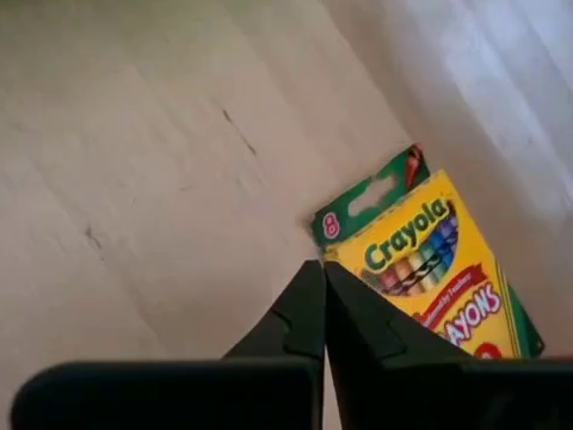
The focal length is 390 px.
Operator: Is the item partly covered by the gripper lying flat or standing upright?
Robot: Lying flat
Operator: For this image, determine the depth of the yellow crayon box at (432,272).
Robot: ~6.4 in
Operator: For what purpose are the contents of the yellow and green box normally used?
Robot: Drawing and colouring
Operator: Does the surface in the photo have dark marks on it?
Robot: Yes, there are a few dark marks on the pale surface.
